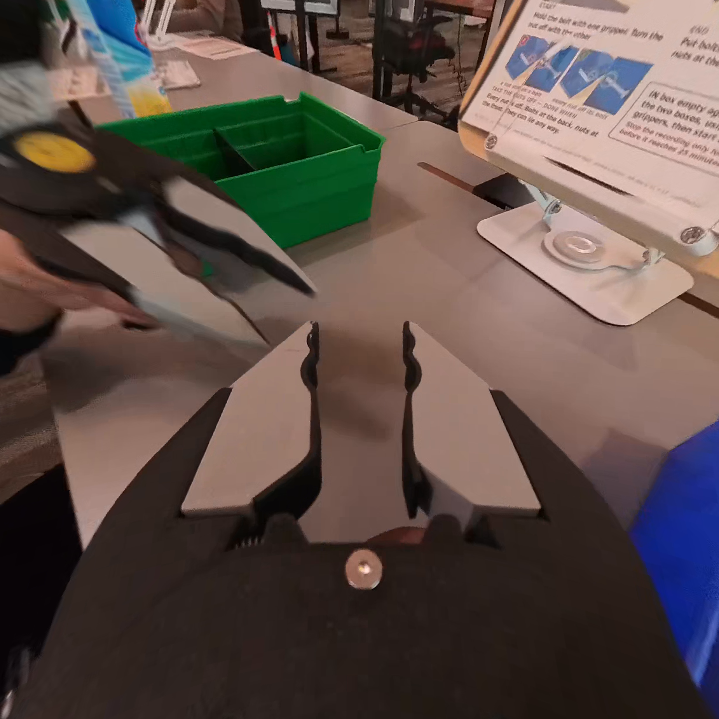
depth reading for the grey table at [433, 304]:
34.5 centimeters
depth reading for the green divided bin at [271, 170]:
31.2 centimeters
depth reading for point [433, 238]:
42.0 centimeters
